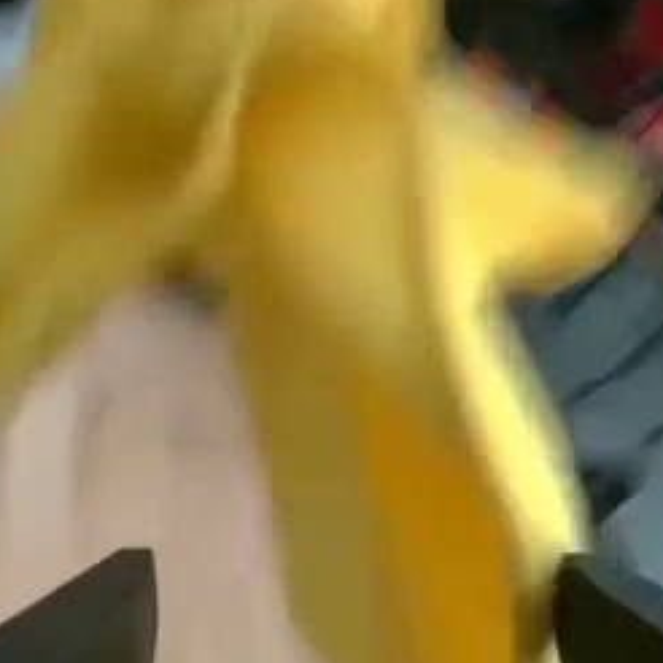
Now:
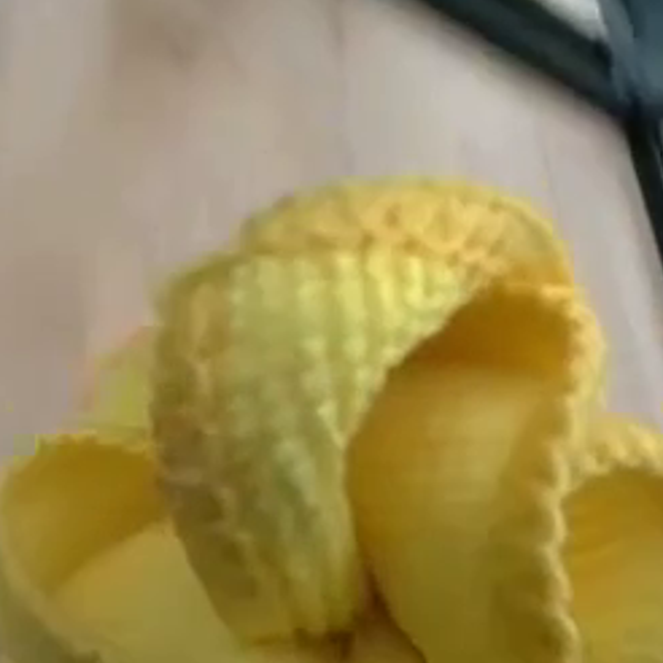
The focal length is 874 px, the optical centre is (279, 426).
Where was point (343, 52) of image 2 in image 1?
hidden
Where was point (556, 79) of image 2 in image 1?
hidden
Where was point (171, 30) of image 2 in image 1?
[209, 432]
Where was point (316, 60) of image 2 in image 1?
hidden
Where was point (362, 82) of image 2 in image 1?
hidden
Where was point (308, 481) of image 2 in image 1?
moved
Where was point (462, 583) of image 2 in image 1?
moved
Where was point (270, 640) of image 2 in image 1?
moved
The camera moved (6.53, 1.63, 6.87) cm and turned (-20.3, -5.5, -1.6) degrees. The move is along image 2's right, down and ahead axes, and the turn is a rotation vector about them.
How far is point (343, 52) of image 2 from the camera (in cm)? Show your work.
Same point in image 1: hidden, so can't triangulate
Depth by eye ≈ 52.1 cm
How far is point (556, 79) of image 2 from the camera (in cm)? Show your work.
Same point in image 1: hidden, so can't triangulate
Depth by eye ≈ 66.0 cm
